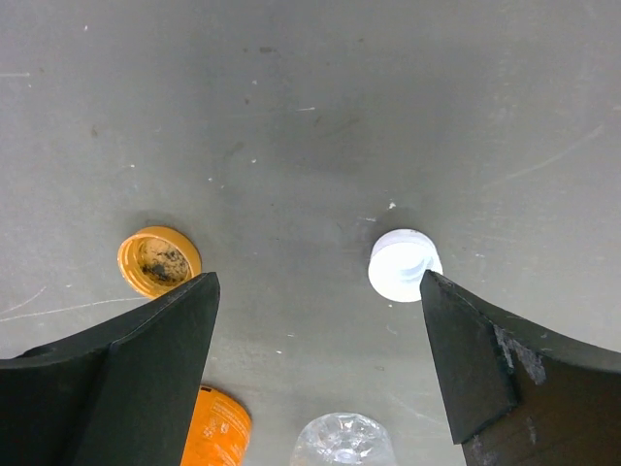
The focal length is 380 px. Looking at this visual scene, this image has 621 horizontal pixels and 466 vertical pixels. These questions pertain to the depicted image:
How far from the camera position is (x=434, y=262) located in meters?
0.161

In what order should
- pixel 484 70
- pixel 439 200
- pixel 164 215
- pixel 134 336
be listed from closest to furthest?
pixel 134 336
pixel 484 70
pixel 439 200
pixel 164 215

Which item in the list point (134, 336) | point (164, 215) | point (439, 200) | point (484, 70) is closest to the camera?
point (134, 336)

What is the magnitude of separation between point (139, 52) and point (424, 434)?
0.256m

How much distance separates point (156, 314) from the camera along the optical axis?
10.0 cm

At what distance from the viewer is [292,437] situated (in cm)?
25.8

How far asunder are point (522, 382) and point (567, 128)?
0.108m

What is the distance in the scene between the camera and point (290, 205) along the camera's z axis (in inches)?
6.86

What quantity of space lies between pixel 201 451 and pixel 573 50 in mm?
251

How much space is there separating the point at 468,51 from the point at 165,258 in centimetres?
16.8

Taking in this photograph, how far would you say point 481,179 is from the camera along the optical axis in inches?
6.09

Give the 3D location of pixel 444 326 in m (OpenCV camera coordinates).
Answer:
(0.041, 0.029, 0.119)

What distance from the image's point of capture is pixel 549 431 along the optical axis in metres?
0.067

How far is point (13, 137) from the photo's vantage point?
0.181 metres

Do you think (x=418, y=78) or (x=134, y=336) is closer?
(x=134, y=336)

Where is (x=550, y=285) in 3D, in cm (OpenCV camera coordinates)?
(10.8, 2.4, 17.2)

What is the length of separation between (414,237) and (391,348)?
7.3 cm

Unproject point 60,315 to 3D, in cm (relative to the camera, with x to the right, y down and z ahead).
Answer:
(-16.1, 5.1, 23.6)

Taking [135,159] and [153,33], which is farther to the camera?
[135,159]

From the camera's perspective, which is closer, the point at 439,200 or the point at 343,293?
the point at 439,200

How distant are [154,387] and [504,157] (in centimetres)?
14.5

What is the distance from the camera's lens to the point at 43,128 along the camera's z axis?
176 mm

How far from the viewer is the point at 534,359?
7.2 cm
